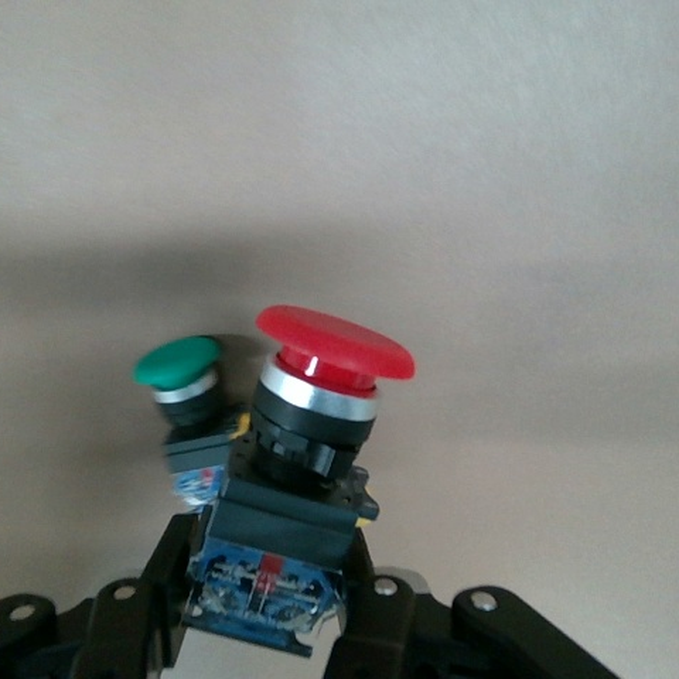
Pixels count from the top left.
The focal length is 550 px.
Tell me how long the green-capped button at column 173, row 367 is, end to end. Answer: close to 38 mm
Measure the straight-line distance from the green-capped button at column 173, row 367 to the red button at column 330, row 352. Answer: Just about 128 mm.
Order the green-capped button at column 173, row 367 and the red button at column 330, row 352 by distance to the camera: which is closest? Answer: The red button, by the look of it.
